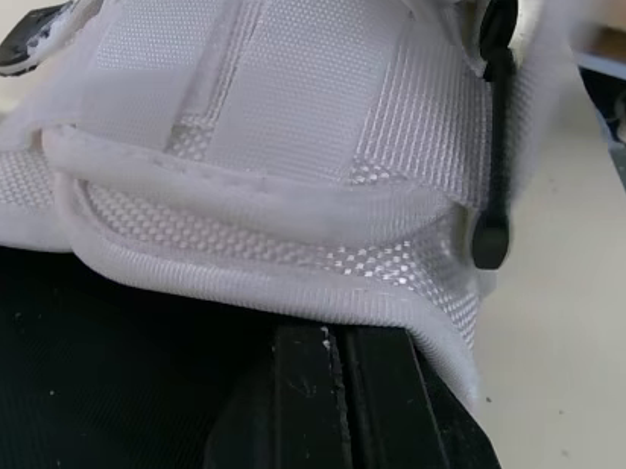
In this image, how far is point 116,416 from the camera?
0.09 metres

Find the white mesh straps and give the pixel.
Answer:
(268, 129)

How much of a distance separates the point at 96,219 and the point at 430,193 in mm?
51

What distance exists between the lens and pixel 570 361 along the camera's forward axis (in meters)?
0.14

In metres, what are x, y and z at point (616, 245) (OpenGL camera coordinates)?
(0.084, -0.003, -0.171)

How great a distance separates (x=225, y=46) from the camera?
9.8cm

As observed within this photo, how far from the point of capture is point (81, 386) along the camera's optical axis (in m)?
0.09

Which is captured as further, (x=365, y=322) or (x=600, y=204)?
(x=600, y=204)

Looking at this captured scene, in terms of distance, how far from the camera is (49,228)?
9.8cm

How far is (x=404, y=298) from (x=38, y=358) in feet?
0.20

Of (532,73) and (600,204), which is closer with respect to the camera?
(532,73)

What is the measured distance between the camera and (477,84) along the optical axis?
0.351 feet

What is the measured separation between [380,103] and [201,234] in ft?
0.12

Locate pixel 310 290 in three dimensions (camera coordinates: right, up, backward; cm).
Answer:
(0.0, -0.8, -8.2)

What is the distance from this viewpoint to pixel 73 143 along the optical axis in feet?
0.30

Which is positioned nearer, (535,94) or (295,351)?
(295,351)

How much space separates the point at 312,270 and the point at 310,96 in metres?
0.03

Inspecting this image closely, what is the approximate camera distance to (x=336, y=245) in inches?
3.40
